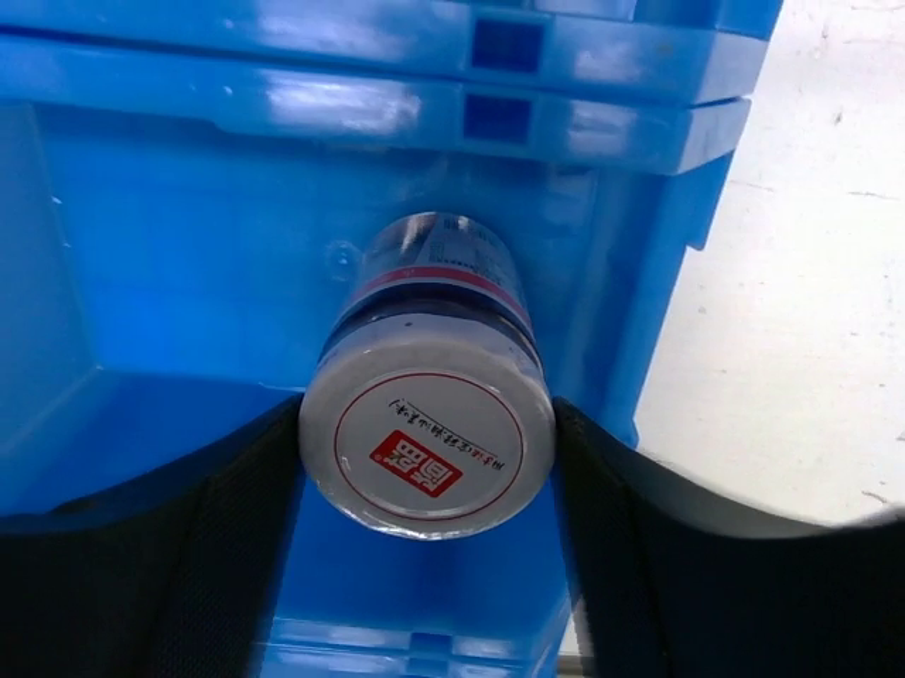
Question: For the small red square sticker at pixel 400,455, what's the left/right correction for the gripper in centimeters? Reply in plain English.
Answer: The side-to-side move that centers the gripper on the small red square sticker at pixel 400,455 is 0.6 centimetres to the left.

